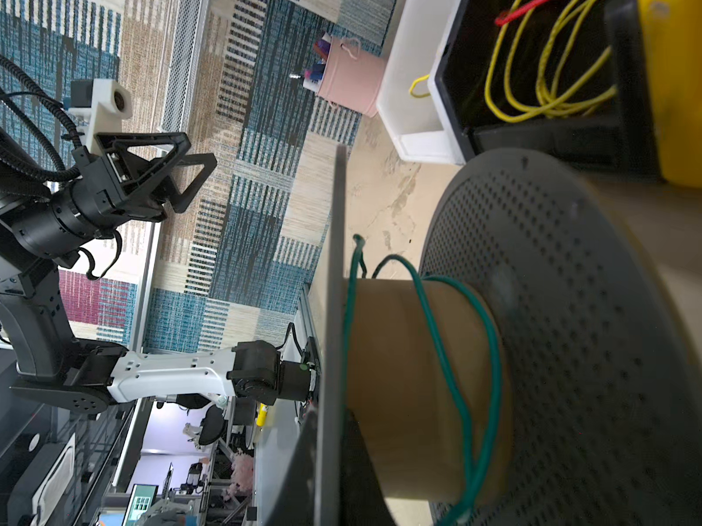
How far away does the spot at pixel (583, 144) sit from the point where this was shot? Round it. 15cm
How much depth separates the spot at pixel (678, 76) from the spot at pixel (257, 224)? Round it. 64cm
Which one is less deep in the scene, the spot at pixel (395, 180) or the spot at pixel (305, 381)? the spot at pixel (395, 180)
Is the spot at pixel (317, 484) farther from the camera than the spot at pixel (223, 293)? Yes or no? no
